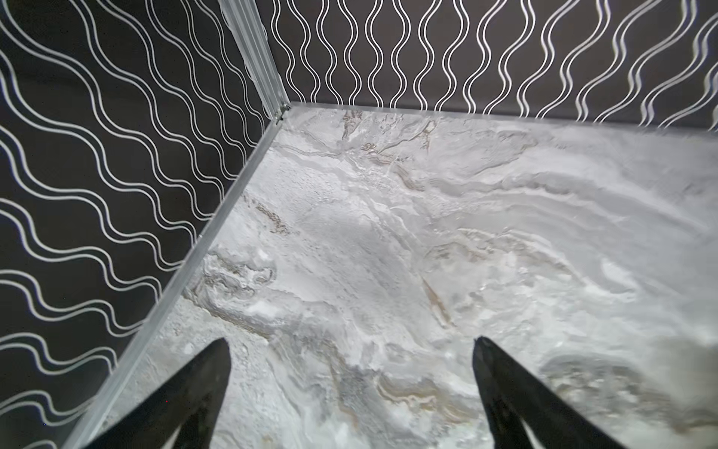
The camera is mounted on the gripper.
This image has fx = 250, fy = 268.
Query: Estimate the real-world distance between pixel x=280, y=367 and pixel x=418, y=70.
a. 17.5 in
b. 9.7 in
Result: a. 17.5 in
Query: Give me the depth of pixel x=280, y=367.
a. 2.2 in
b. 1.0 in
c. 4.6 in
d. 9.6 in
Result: d. 9.6 in
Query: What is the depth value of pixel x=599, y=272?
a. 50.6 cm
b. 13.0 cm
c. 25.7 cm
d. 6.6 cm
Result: c. 25.7 cm
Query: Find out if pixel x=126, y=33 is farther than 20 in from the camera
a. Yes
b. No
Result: b. No
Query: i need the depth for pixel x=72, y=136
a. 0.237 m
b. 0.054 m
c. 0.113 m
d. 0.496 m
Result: a. 0.237 m
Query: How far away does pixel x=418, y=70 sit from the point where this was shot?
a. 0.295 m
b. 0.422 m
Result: b. 0.422 m
